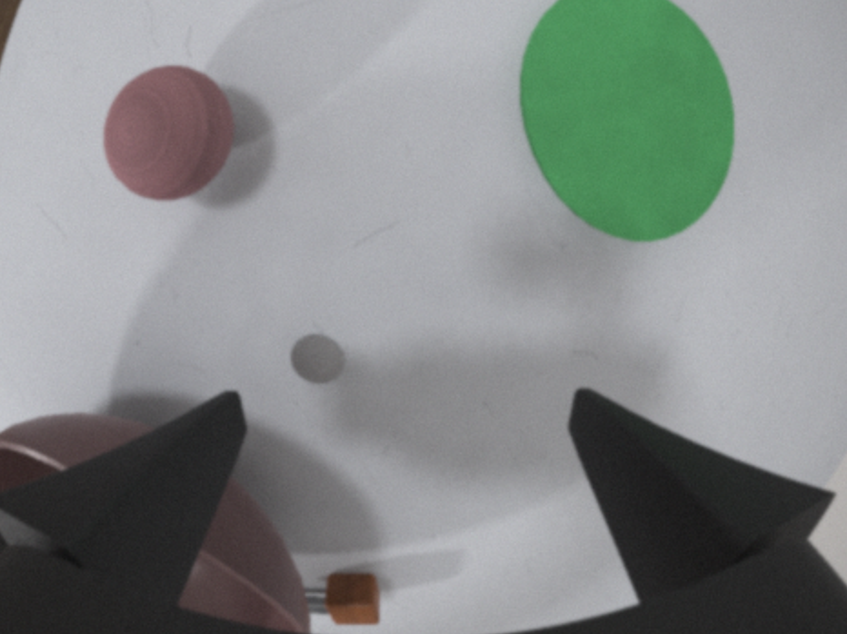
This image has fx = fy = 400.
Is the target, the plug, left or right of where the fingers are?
left

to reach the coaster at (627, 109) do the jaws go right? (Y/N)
Y

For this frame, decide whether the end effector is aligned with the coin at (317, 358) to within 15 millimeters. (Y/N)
N

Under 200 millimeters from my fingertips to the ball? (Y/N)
Y

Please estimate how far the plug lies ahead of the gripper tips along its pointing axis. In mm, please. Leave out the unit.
37

